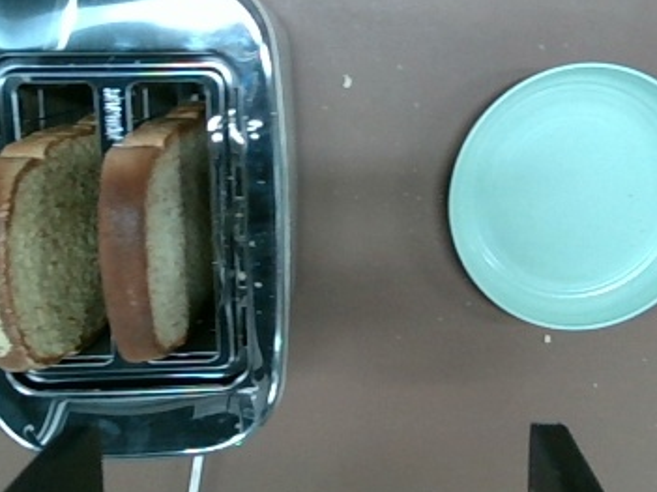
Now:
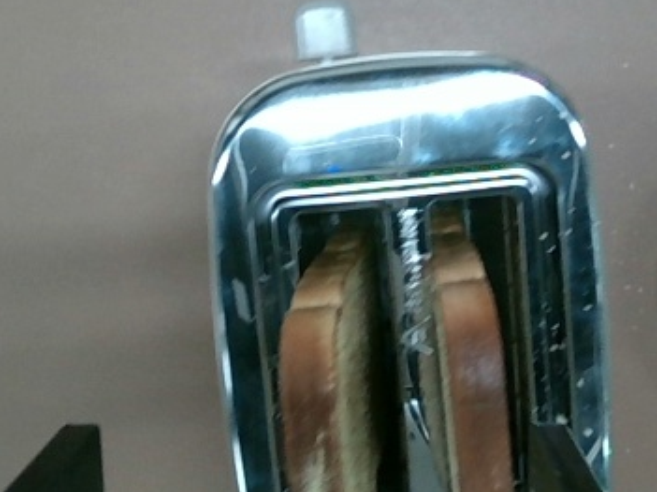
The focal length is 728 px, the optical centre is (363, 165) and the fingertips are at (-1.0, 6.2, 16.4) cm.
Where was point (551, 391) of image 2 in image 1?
[230, 248]
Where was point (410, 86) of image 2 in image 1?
out of view
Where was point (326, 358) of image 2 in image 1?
[3, 192]
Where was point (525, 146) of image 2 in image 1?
[211, 42]
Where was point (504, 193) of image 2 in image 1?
[196, 81]
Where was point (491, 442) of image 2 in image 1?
[126, 268]
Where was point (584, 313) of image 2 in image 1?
[259, 186]
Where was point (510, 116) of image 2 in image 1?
[199, 17]
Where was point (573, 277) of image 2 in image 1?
[249, 156]
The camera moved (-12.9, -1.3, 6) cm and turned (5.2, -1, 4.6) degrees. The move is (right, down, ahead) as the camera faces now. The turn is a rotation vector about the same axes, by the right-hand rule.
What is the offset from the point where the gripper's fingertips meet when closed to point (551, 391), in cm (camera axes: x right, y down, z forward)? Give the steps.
Same point in image 1: (230, 248)
Lens distortion: small
With the camera's turn undone = (230, 248) rotated by (-5.2, 1, -4.6) degrees = (251, 325)
Parallax in x = 251 - 551 = -300 px
Pixels from centre = 251 - 363 = -112 px
Depth = (focal length * move right - pixels from centre * move ahead) / parallax = (728 * (-12.9) - (-112) * 6) / (-300) = (-9391.2 - (-672)) / (-300) = -8719.2 / (-300) = 29.1 cm
Right of the camera = (x - centre x) * depth / focal length = (551 - 363) * 29.1 / 728 = 7.5 cm
Down from the camera = (y - centre y) * depth / focal length = (391 - 165) * 29.1 / 728 = 9.0 cm
From the fingertips = (right, down, depth) - fingertips = (7.5, 9.0, 29.1) - (-1.0, 6.2, 16.4) = (8.5, 2.8, 12.7) cm
If I closed now, would that point be between the fingertips? no
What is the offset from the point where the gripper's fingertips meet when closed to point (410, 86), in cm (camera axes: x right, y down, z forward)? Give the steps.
Same point in image 1: out of view, so can't triangulate
Estimated depth ≈ 27.6 cm
Right of the camera = (x - centre x) * depth / focal length = (410 - 363) * 27.6 / 728 = 1.8 cm
Down from the camera = (y - centre y) * depth / focal length = (86 - 165) * 27.6 / 728 = -3.0 cm
From the fingertips = (right, down, depth) - fingertips = (1.8, -3.0, 27.6) - (-1.0, 6.2, 16.4) = (2.8, -9.2, 11.2) cm
If I closed now, would that point be between the fingertips? no
